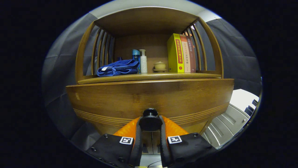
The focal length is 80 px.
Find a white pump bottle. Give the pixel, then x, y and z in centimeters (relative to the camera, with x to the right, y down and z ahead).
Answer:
[143, 61], at (-5.3, -20.6, 51.3)

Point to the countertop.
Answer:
[200,75]

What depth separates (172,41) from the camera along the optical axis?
0.398 meters

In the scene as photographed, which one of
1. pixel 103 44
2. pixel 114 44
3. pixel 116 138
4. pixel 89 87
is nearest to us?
pixel 116 138

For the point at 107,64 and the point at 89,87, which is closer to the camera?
the point at 89,87

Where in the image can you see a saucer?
(160, 70)

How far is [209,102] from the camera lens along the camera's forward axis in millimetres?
174

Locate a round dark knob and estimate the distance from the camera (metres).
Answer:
(150,120), 0.115 metres

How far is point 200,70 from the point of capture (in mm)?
352

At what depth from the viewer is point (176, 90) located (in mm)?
164

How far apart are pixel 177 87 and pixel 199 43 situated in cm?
43.9

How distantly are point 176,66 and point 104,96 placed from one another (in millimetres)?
400

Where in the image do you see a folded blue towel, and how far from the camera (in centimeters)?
[118, 67], 29.5 centimeters

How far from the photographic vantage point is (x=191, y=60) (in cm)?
38.4

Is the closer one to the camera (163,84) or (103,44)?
(163,84)

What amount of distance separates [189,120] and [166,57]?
528 mm

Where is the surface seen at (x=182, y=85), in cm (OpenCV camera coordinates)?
(7.2, -0.5, 16.2)

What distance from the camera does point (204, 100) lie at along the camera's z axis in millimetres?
173

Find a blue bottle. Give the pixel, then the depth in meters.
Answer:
[136, 55], 0.476 meters

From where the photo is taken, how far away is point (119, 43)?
0.519m

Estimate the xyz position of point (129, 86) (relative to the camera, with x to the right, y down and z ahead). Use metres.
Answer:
(-0.047, -0.002, 0.156)

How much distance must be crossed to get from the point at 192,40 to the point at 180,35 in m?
0.088

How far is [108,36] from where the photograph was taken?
1.225 ft
